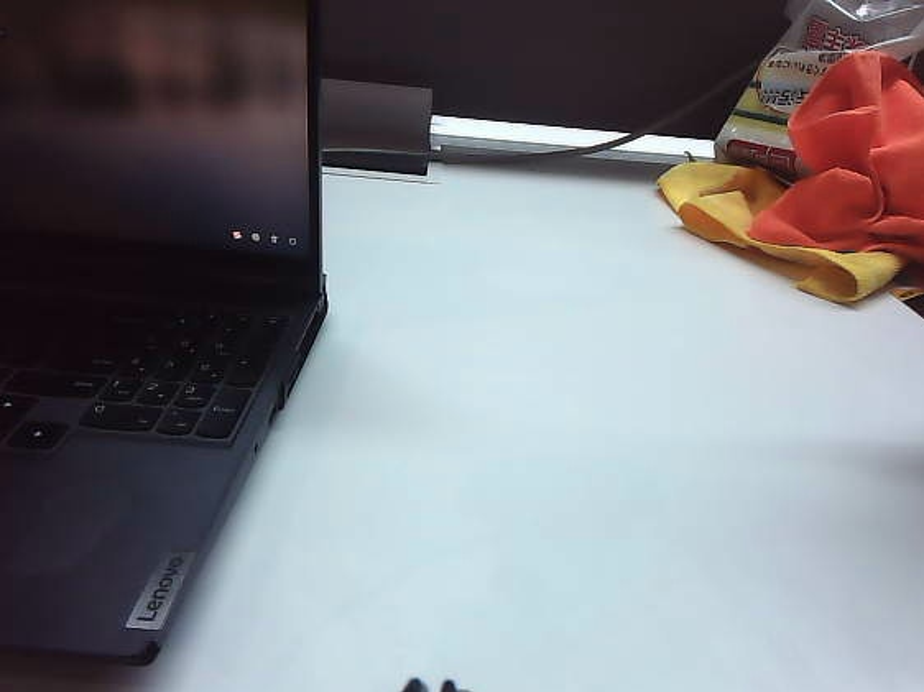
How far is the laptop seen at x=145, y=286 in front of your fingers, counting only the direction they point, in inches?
12.1 inches ahead.
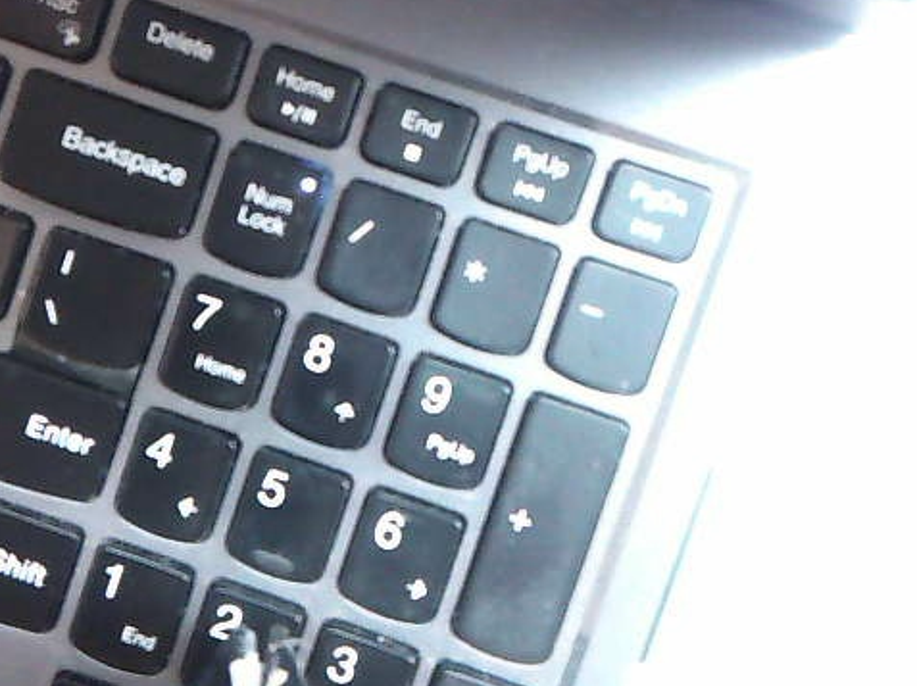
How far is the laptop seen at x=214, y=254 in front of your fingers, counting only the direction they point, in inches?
1.5 inches ahead.
